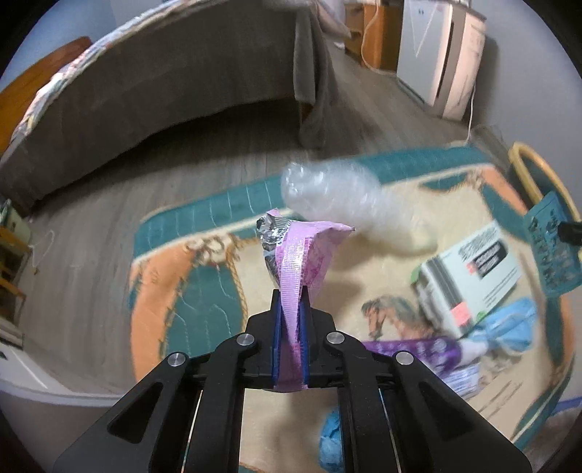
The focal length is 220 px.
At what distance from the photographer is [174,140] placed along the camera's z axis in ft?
2.323

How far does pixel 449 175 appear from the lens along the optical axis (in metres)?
0.215

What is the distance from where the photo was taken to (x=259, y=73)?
0.445 metres

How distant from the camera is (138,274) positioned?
183mm

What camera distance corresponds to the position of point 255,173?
0.574m

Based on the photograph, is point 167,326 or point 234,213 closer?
point 167,326

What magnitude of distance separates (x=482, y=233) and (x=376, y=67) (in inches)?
57.76

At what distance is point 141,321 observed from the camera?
158 mm

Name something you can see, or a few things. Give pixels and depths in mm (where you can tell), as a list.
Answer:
- clear plastic bag [327, 189]
- medicine box [473, 269]: 146 mm
- bin [527, 170]

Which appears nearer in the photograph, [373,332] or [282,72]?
[373,332]

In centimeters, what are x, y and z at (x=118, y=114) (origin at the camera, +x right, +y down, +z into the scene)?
(-55.3, -40.0, 46.5)

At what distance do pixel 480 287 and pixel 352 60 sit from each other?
1700 mm

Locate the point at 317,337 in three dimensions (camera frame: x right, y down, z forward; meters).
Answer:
(0.010, 0.037, 0.080)

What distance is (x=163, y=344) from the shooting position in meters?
0.150

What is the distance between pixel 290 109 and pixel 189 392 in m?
0.886

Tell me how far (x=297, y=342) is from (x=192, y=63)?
25.39 inches

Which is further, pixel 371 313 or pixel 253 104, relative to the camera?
pixel 253 104

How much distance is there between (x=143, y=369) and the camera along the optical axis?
0.138 meters
